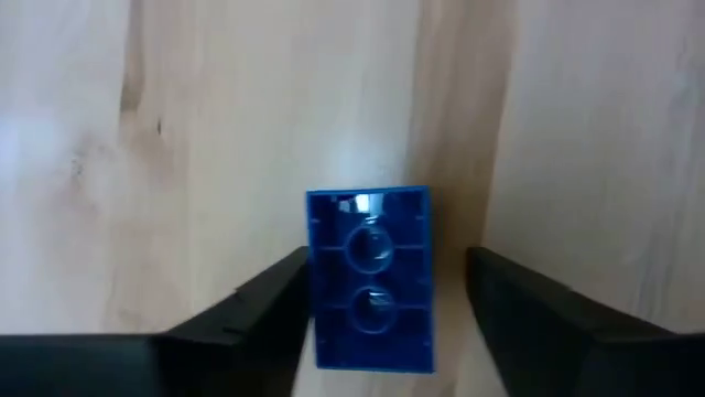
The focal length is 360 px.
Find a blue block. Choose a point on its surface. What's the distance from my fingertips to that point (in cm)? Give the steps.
Where the fingertips would meet: at (388, 264), depth ≈ 11.0 cm
Blue block: at (368, 222), depth ≈ 9.2 cm
Forward = object depth − fingertip depth = 9.2 − 11.0 = -1.8 cm
Right of the fingertips ≈ -0.7 cm
Down from the fingertips ≈ -1.4 cm
Total distance = √(forward² + right² + down²) = √((-1.8)² + (-0.7)² + (-1.4)²) = 2.4 cm
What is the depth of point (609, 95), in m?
0.098
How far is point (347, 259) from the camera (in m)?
0.092
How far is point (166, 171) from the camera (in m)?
0.123
